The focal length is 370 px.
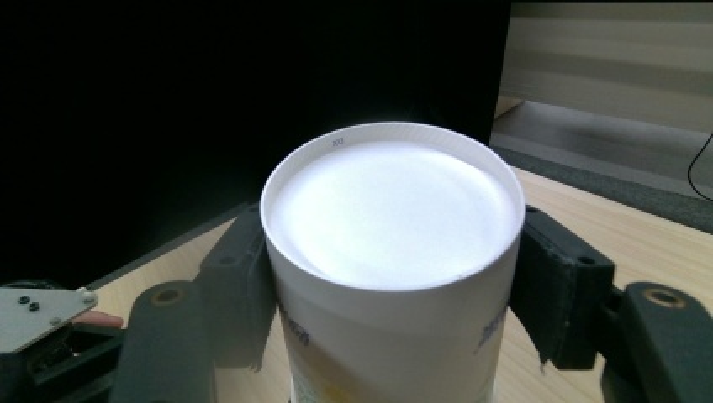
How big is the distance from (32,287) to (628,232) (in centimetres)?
48.9

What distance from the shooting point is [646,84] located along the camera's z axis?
130.3cm

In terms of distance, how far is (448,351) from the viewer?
7.1cm

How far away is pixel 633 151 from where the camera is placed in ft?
5.282

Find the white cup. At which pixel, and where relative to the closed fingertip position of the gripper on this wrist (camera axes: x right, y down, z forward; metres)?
(390, 209), offset (-0.001, -0.005, -0.032)

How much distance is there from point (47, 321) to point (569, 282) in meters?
0.253

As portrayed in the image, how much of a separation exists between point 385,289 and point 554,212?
1.338ft

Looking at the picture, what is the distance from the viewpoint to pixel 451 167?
88mm

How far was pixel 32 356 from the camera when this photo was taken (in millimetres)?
210

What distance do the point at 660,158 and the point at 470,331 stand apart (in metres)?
1.953

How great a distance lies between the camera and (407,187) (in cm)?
8.5

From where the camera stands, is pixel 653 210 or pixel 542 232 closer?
pixel 542 232

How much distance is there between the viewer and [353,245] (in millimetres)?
74

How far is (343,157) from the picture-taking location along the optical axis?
9.3 centimetres

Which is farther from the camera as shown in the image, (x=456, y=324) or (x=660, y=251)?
(x=660, y=251)

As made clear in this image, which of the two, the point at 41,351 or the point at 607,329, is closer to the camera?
the point at 607,329

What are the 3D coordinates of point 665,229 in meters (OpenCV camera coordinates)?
(0.310, 0.028, 0.364)

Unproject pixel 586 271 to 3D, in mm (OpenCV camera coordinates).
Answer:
(44, 13, 69)
